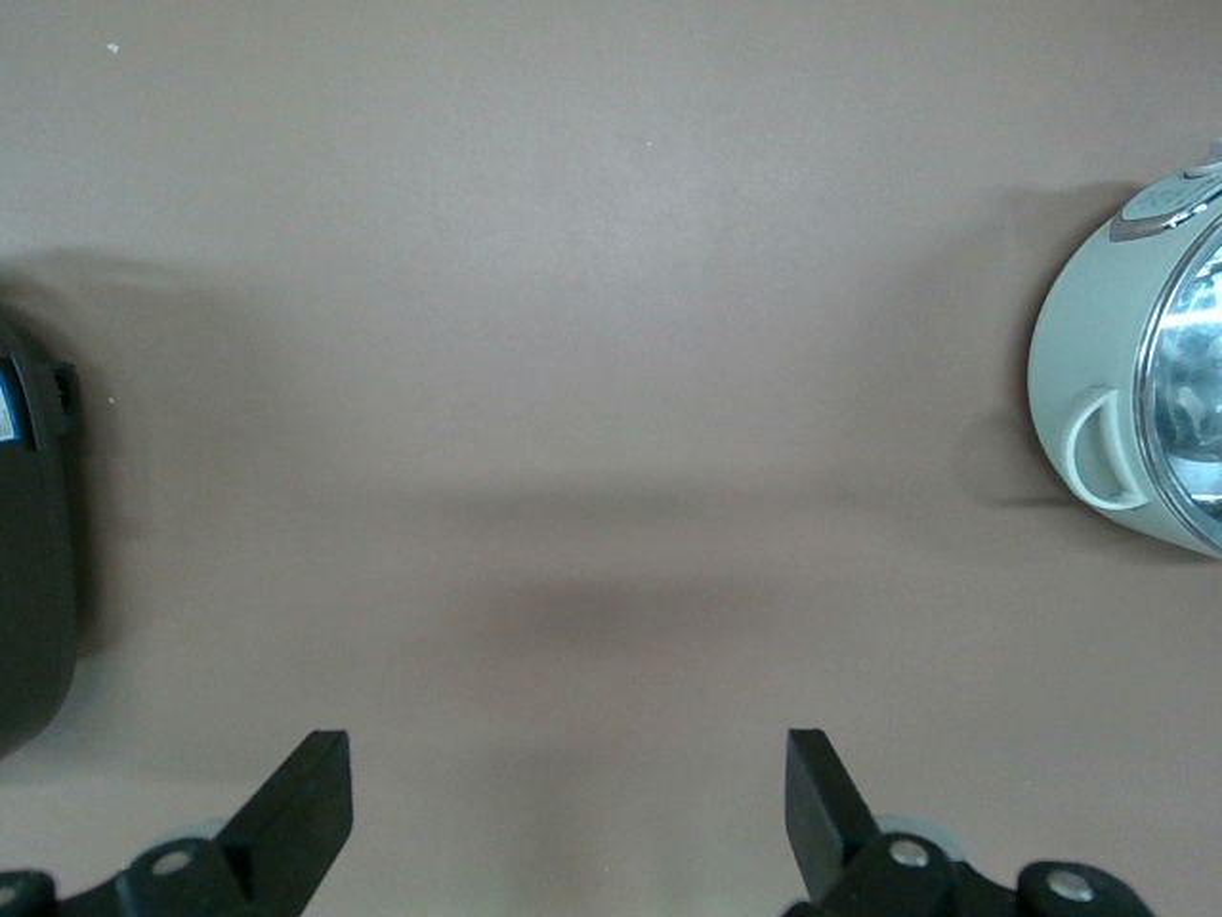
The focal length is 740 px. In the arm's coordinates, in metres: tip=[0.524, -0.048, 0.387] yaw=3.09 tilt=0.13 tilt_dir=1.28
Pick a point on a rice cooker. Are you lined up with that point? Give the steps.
Rice cooker: pixel (1127, 344)
Spot straight below the gripper: (619, 436)
Gap right in the image ≈ 0.290 m
Gap up in the image ≈ 0.068 m
Image right, in the arm's axes = (cos(yaw), sin(yaw)) = (cos(3.09), sin(3.09)) = (-0.999, 0.052)
Image up, in the arm's axes = (-sin(yaw), cos(yaw)) = (-0.052, -0.999)
Move = gap right × image right + gap up × image up = 0.290 × (-0.999, 0.052) + 0.068 × (-0.052, -0.999) = (-0.293, -0.053) m
Goal = tip + move = (0.524, -0.048) + (-0.293, -0.053) = (0.231, -0.101) m
Distance to move = √((-0.293)² + (-0.053)²) = 0.298 m
Lined up (within 0.02 m)? 0.298 ≥ 0.02, so no
